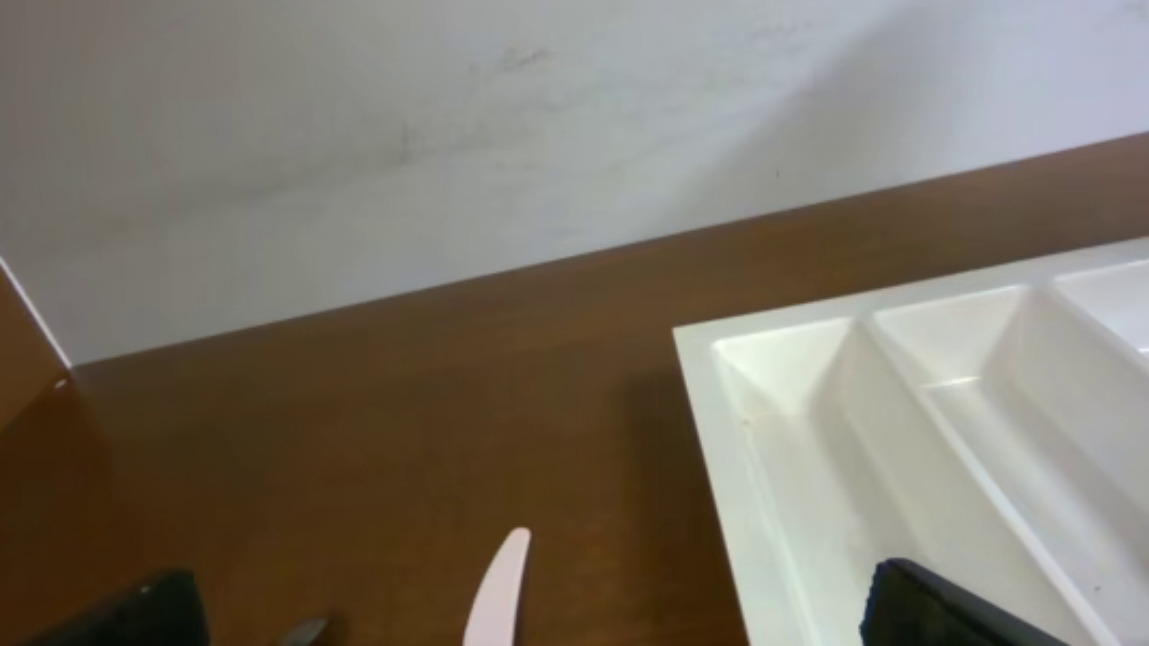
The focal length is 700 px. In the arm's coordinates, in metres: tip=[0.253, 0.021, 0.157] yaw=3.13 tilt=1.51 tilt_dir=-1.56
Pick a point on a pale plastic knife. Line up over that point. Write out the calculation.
Pale plastic knife: at (487, 642)
Spot straight below the gripper: below the picture
Gap right in the picture ≈ -0.062 m
Gap up in the picture ≈ 0.125 m
Picture right, in the arm's axes = (cos(yaw), sin(yaw)) = (cos(3.13), sin(3.13)) = (-1.000, 0.012)
Picture up, in the arm's axes = (-sin(yaw), cos(yaw)) = (-0.012, -1.000)
Move = gap right * picture right + gap up * picture up = -0.062 * (-1.000, 0.012) + 0.125 * (-0.012, -1.000) = (0.060, -0.126) m
Goal = tip + move = (0.253, 0.021) + (0.060, -0.126) = (0.313, -0.105) m
Distance to move = sqrt(0.060^2 + (-0.126)^2) = 0.140 m
Lined up before the move (within 0.02 m)? 0.140 >= 0.02, so no
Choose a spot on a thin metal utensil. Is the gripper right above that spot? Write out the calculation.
Thin metal utensil: at (295, 640)
Spot straight below the gripper: below the picture
Gap right in the picture ≈ -0.151 m
Gap up in the picture ≈ 0.137 m
Picture right, in the arm's axes = (cos(yaw), sin(yaw)) = (cos(3.13), sin(3.13)) = (-1.000, 0.012)
Picture up, in the arm's axes = (-sin(yaw), cos(yaw)) = (-0.012, -1.000)
Move = gap right * picture right + gap up * picture up = -0.151 * (-1.000, 0.012) + 0.137 * (-0.012, -1.000) = (0.149, -0.139) m
Goal = tip + move = (0.253, 0.021) + (0.149, -0.139) = (0.402, -0.118) m
Distance to move = sqrt(0.149^2 + (-0.139)^2) = 0.204 m
Lined up (within 0.02 m)? 0.204 >= 0.02, so no
